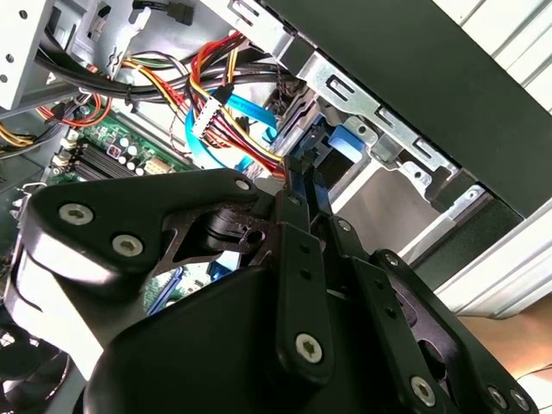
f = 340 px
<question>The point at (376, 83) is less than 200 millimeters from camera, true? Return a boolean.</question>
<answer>true</answer>
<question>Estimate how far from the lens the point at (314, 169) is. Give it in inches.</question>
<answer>6.1 inches</answer>
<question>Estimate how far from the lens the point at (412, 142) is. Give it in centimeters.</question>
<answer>14.6 centimeters</answer>
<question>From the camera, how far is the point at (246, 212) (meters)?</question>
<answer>0.112 meters</answer>
